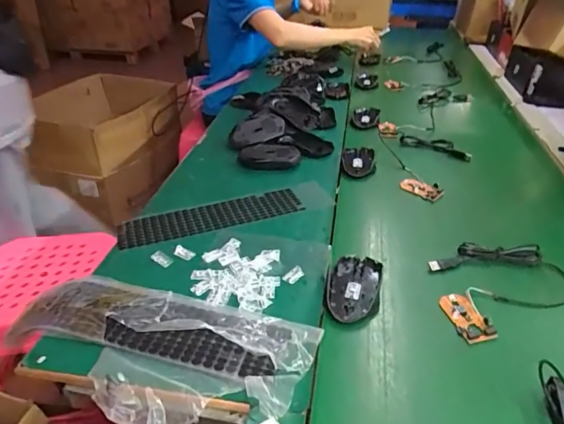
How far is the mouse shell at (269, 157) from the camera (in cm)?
80.6
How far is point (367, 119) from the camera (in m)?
1.015
